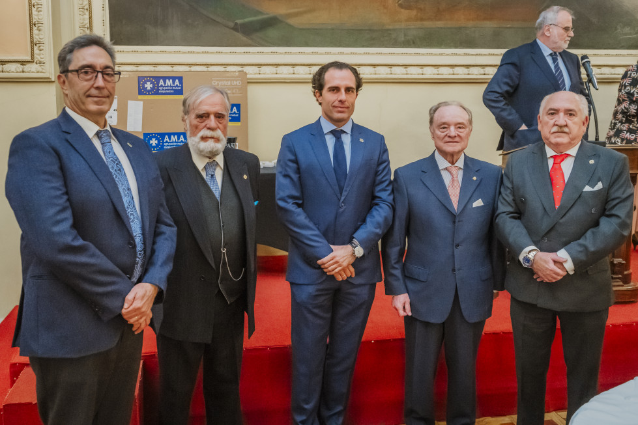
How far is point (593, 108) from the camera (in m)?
3.051
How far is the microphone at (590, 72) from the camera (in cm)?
310.4
